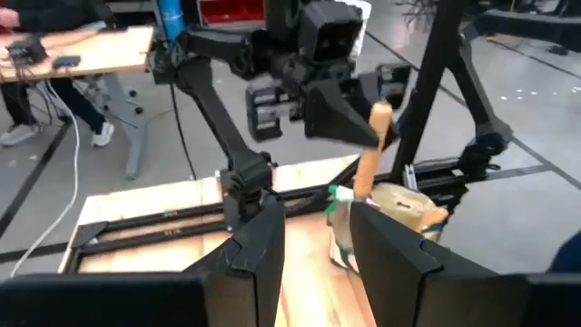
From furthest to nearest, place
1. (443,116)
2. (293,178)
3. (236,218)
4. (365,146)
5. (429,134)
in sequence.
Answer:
(443,116), (429,134), (293,178), (236,218), (365,146)

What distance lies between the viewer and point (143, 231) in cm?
65.5

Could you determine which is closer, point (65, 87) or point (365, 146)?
point (365, 146)

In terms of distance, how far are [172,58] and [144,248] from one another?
39.9cm

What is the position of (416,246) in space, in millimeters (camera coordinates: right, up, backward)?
(29, -19, -69)

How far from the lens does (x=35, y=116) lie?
2.390 metres

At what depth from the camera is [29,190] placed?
1.927 m

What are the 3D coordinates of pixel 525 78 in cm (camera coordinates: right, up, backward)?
(264.0, 99.5, -330.5)

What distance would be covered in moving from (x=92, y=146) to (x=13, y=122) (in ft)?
2.359

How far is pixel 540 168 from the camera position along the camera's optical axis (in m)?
2.115

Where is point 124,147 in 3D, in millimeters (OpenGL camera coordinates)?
(-1297, 143, -2253)

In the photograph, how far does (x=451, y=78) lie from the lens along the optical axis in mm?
3347

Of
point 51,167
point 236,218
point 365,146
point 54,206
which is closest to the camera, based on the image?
point 365,146

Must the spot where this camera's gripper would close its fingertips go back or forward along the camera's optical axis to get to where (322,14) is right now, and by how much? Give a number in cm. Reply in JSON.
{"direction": "forward", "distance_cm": 15.7}

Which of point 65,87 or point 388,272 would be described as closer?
point 388,272

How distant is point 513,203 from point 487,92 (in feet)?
5.564

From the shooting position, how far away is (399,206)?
1.934ft

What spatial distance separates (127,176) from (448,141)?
2.445 m

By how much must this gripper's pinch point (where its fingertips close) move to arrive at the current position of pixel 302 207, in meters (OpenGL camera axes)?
(0.013, -0.079, -0.586)

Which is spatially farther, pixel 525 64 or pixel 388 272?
pixel 525 64

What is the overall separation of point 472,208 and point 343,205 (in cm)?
165.3

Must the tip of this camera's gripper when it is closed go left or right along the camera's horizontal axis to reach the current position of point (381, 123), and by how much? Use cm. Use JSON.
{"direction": "right", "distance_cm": 6.2}

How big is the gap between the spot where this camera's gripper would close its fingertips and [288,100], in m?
0.196

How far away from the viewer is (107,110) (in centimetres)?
249.7

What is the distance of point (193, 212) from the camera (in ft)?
2.250

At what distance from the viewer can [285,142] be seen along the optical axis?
2358 millimetres

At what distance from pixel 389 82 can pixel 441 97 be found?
308.4cm
